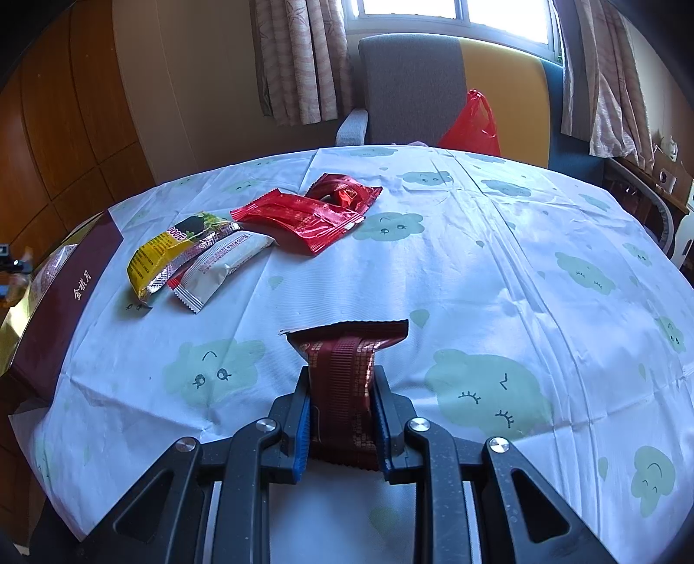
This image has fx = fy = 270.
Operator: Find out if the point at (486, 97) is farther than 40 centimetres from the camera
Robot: Yep
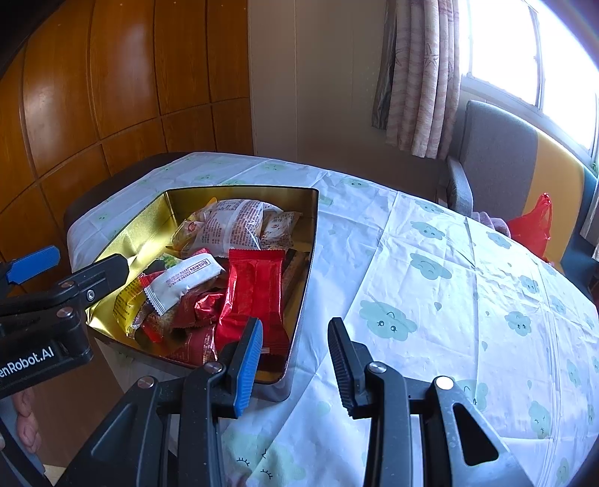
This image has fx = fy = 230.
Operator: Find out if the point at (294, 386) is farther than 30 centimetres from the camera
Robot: Nope
